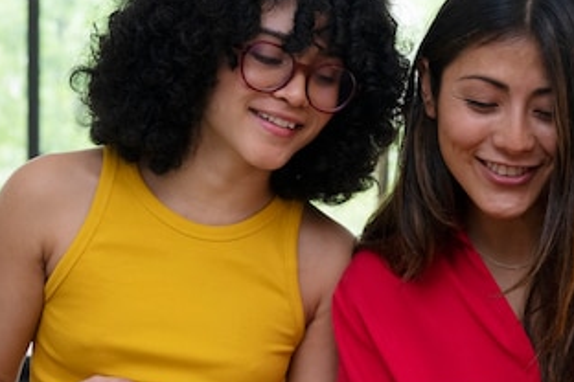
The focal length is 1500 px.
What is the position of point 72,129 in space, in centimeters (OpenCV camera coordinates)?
(-102, -29, 720)

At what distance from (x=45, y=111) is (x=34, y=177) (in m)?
5.26

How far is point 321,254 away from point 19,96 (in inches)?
210

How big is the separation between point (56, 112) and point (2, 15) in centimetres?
52

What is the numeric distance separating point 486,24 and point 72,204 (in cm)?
61

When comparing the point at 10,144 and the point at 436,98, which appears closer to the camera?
the point at 436,98

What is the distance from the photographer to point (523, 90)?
1.90m

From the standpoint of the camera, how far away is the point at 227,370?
2.01 meters

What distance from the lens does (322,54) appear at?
78.9 inches

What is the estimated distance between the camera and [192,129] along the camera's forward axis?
6.93ft

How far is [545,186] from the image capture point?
1982 mm

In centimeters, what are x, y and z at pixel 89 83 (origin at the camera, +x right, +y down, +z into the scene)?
(-29, -16, 219)

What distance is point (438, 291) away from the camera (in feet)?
6.68

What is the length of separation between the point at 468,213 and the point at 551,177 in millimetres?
198

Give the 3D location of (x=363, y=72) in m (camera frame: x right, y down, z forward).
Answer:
(0.10, -0.16, 2.06)

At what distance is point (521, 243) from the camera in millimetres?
2078

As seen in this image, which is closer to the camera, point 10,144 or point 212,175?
point 212,175

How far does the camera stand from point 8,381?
2.06m

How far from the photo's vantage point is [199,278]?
2.04 meters

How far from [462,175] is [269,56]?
0.30 m

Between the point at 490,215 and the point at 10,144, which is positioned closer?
the point at 490,215
